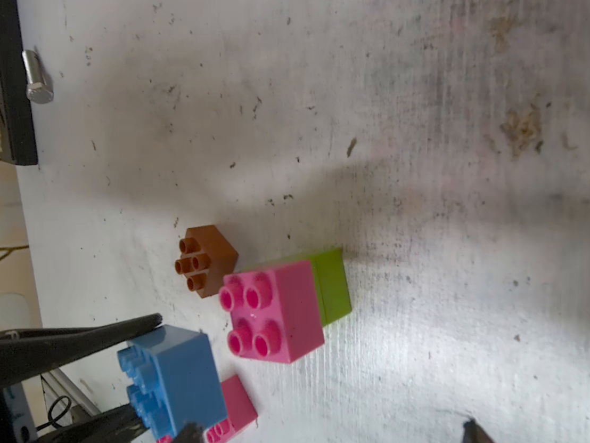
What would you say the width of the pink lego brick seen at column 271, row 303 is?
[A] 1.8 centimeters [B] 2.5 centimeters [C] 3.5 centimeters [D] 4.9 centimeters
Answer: C
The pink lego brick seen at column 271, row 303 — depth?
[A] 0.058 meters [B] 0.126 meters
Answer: B
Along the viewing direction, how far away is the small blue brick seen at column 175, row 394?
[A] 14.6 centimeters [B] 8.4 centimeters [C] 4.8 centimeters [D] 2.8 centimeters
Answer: A
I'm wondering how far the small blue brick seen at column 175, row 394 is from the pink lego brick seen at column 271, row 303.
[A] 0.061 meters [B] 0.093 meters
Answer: A
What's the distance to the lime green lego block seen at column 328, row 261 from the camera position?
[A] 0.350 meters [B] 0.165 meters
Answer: B
